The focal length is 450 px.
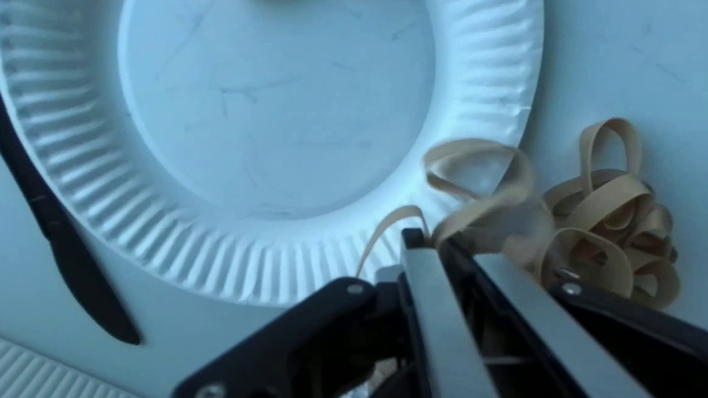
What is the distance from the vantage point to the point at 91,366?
267 millimetres

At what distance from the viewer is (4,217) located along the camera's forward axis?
0.22 meters

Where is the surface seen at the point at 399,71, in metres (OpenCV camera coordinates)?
(0.021, -0.059, 0.206)

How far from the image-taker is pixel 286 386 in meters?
0.08

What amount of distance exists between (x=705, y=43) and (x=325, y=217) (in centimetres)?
20.0

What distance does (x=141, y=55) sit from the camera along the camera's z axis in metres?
0.20

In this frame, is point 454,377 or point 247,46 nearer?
point 454,377

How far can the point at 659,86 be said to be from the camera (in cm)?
22.0

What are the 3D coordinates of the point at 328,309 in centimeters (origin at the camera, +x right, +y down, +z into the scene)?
(-0.6, 2.6, 10.7)

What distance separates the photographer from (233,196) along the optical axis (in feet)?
0.73

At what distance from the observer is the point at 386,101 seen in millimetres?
211

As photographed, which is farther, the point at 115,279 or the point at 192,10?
the point at 115,279

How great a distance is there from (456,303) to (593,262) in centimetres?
15.4

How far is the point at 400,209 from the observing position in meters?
0.22

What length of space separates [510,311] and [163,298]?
203 millimetres

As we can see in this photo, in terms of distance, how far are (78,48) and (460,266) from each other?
17.6 cm

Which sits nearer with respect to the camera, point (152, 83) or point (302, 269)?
point (152, 83)

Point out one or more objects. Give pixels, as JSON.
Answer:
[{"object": "rubber band", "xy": [475, 211]}]
